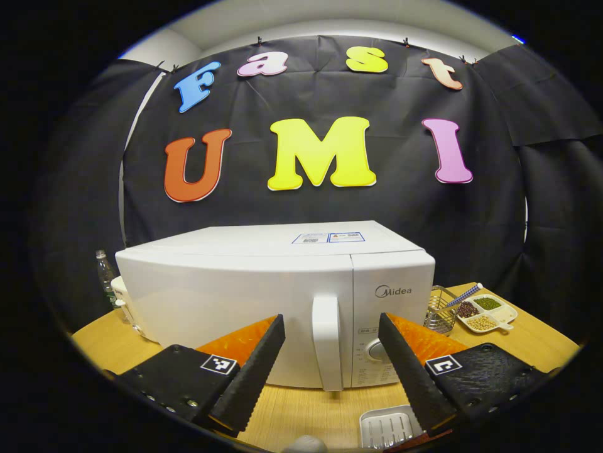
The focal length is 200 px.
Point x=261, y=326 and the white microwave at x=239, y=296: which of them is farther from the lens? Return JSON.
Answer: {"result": "white microwave at x=239, y=296"}
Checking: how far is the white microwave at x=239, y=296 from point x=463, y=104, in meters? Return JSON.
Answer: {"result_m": 0.967}
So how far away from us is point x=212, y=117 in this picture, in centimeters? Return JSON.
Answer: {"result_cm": 62.3}
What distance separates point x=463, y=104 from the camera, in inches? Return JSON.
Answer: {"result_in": 17.8}
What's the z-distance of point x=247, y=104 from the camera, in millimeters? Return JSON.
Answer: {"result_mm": 615}
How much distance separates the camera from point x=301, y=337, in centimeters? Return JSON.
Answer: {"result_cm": 16.2}
